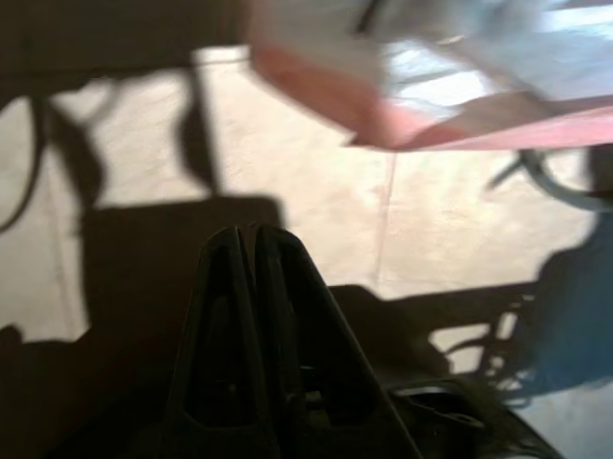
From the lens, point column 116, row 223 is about 50cm away.
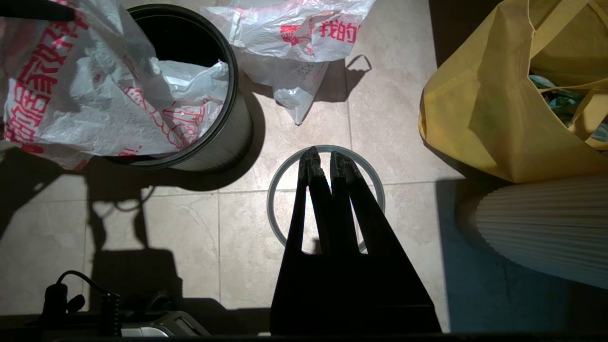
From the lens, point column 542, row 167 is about 44cm away.
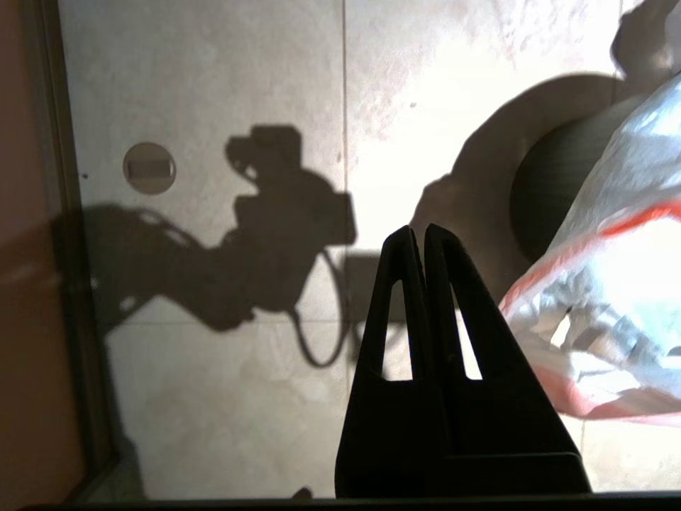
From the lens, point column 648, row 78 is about 49cm away.
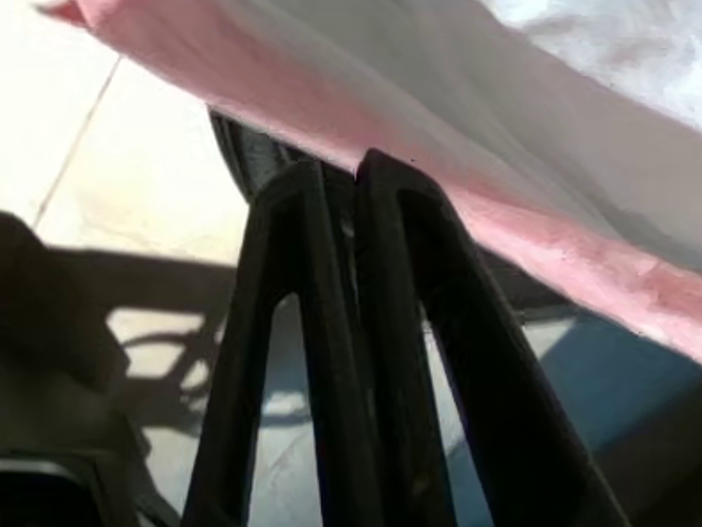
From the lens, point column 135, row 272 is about 70cm away.
